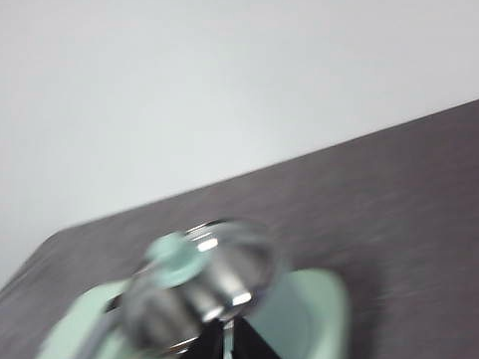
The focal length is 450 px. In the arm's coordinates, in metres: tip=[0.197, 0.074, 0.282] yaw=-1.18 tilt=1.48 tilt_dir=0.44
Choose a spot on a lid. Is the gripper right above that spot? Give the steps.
Lid: at (198, 284)
Where the gripper would land: below the image
Gap right in the image: about -0.087 m
Gap up in the image: about 0.220 m
Image right, in the arm's axes = (cos(yaw), sin(yaw)) = (cos(-1.18), sin(-1.18)) = (0.381, -0.925)
Image up, in the arm's axes = (-sin(yaw), cos(yaw)) = (0.925, 0.381)
Move = gap right * image right + gap up * image up = -0.087 * (0.381, -0.925) + 0.220 * (0.925, 0.381) = (0.170, 0.164) m
Goal = tip + move = (0.197, 0.074) + (0.170, 0.164) = (0.367, 0.238) m
Length of the move = sqrt(0.170^2 + 0.164^2) = 0.236 m
Lined up (within 0.02 m)? 0.236 >= 0.02, so no
